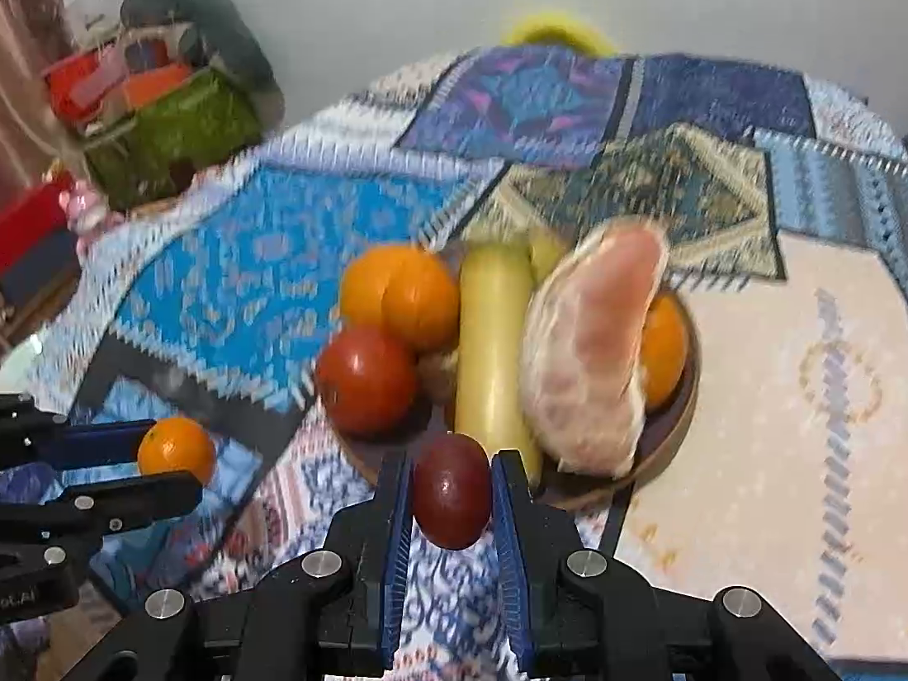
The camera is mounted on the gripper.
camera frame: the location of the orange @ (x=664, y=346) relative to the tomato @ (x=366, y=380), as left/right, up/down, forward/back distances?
Right 12.4 centimetres, up 1.5 centimetres, back 2.5 centimetres
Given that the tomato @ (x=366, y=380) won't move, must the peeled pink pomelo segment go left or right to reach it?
Left
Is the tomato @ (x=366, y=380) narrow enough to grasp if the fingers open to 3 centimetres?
No
